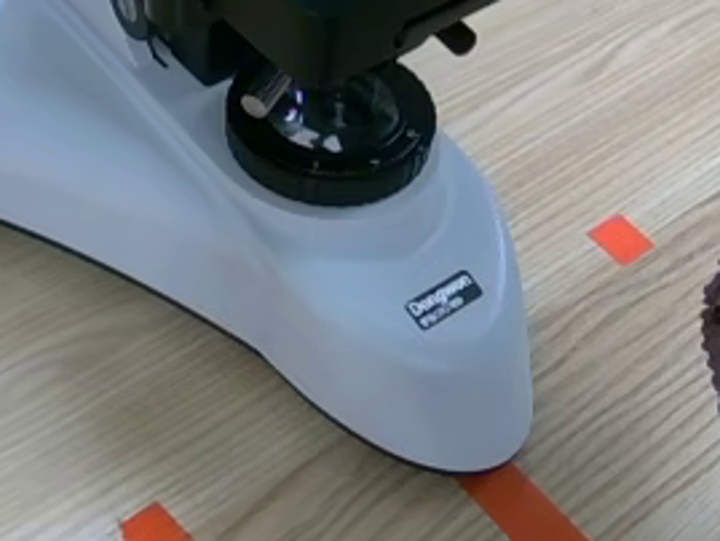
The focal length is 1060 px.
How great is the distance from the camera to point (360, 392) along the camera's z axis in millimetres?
320

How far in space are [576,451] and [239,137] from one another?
0.154m

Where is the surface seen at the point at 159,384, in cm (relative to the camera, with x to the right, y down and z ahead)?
(-6.9, 3.9, 35.7)

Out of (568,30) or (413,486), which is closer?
(413,486)

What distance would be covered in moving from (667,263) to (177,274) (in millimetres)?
192

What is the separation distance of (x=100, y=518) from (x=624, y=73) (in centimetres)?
30.8

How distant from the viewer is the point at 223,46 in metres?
0.284

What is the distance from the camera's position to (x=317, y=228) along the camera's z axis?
0.315 metres

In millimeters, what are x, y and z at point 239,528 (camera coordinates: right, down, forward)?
(-38, 81, 326)

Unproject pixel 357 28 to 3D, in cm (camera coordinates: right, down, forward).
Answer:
(-0.1, -4.7, 20.5)

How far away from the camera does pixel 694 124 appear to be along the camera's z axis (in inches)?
18.60

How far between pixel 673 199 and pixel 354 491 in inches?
7.52

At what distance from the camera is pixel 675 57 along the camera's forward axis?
0.502 meters

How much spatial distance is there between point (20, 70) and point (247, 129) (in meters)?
0.101

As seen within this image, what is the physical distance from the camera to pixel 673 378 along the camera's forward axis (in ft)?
1.257

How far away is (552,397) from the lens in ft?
1.220

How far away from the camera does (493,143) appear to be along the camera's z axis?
451 millimetres

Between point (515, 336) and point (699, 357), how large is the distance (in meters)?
0.093

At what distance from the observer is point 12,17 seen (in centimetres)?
37.3
